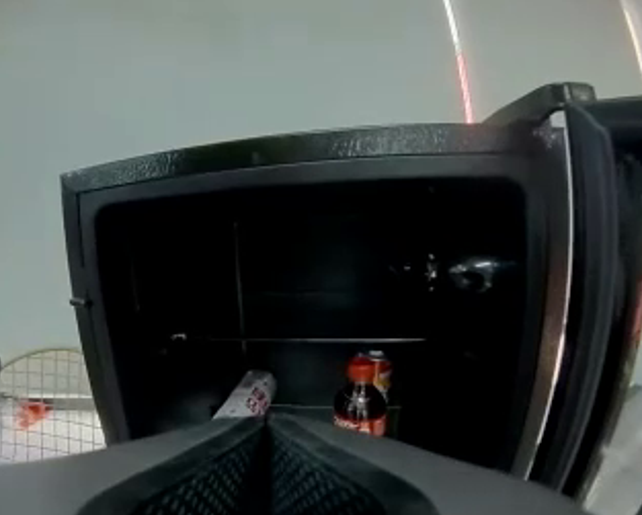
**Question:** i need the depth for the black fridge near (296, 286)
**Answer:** 51.2 centimetres

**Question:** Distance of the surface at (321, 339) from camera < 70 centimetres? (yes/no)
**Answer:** Yes

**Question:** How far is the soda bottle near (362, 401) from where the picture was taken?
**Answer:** 33.0 centimetres

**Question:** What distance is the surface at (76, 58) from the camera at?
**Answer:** 63.3 centimetres

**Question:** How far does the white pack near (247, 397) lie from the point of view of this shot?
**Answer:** 44.1 centimetres

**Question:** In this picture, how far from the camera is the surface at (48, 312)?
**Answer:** 68.6 centimetres

